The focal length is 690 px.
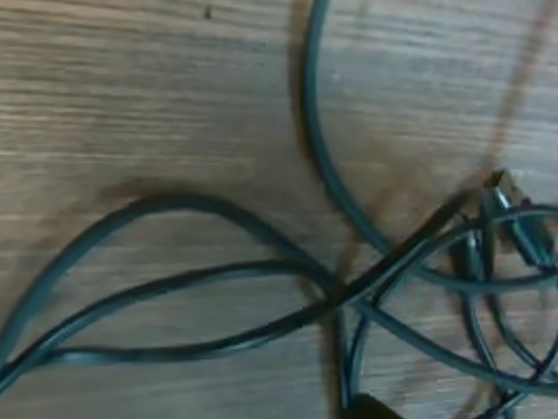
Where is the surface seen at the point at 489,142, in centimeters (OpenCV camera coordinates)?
(6.4, -2.1, 23.1)

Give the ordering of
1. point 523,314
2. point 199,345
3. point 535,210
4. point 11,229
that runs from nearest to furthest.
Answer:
1. point 11,229
2. point 199,345
3. point 535,210
4. point 523,314

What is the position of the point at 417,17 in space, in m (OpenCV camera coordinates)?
(0.038, -0.055, 0.205)

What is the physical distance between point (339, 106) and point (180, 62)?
0.050 meters

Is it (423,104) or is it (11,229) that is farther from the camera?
(423,104)

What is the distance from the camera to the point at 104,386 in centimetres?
17.4

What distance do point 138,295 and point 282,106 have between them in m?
0.062

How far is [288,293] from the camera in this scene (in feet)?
0.657

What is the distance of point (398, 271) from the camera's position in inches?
8.61

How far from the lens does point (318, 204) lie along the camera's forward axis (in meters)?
0.199

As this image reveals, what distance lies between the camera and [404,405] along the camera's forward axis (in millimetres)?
237

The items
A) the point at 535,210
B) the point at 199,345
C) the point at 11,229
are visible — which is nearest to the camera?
the point at 11,229

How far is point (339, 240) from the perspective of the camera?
0.677ft

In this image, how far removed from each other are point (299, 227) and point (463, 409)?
0.332ft

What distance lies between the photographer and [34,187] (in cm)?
15.2

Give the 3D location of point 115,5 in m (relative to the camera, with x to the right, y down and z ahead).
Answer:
(-0.038, -0.047, 0.154)

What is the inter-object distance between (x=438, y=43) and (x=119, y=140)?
0.335ft

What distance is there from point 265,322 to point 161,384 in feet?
0.112

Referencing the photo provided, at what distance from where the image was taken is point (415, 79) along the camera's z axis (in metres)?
0.209

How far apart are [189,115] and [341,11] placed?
2.06 inches

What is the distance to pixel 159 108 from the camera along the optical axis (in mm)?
166

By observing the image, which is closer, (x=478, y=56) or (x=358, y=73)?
(x=358, y=73)
